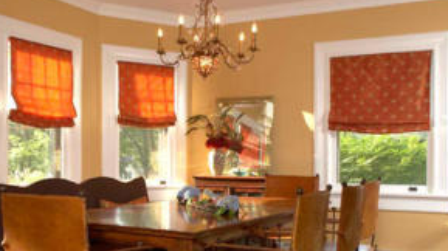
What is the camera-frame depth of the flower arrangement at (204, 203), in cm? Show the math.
Opposite edges: (176, 194), (239, 209)
Physical size parallel to the image plane ≈ 41.3 cm
Size in pixels = sqrt((239 - 176)^2 + (209 - 194)^2) = 65 px
Focal length ≈ 550 px
Depth = focal length * physical size / size in pixels = 550 * 41.3 / 65 = 349.5 cm
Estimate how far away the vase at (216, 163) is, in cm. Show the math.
Opposite edges: (217, 149), (217, 175)
Physical size parallel to the image plane ≈ 30.3 cm
Size in pixels = 175 - 149 = 26 px
Depth = focal length * physical size / size in pixels = 550 * 30.3 / 26 = 641.0 cm
